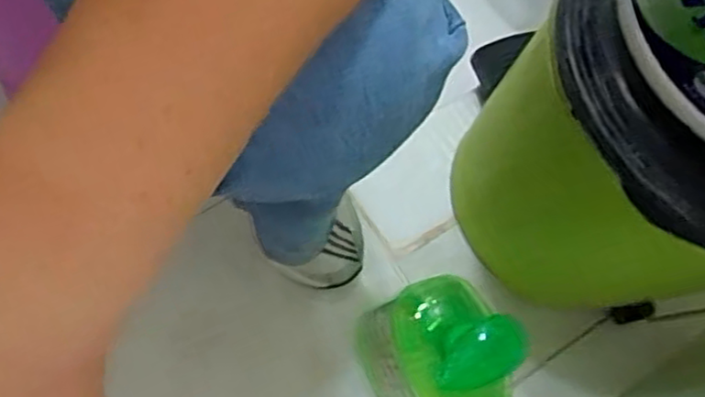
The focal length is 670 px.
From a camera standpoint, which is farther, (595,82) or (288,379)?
(288,379)

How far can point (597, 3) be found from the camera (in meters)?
0.412

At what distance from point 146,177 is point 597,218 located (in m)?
0.616

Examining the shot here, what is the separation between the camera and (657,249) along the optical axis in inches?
25.33

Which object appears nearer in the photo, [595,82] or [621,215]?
[595,82]

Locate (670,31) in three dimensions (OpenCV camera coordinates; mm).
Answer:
(164, -88, 370)

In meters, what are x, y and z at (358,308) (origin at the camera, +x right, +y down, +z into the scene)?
(0.002, 0.109, 0.678)

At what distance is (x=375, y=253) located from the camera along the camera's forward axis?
68.3 centimetres

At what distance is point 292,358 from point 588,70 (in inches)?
15.74

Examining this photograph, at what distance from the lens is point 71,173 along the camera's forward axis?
15.0cm

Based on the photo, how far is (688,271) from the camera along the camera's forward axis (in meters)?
0.613

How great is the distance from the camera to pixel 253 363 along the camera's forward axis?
0.658 m

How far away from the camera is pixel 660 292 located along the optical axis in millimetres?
646

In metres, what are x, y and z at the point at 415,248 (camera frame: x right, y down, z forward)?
(0.061, 0.050, 0.706)

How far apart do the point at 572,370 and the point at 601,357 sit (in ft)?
0.100

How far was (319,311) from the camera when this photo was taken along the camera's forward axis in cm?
67.5

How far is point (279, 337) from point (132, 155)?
20.94 inches

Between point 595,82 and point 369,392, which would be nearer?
point 595,82

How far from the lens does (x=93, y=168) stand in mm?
152

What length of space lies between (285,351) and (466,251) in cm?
20.8

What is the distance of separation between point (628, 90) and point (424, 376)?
0.805 feet
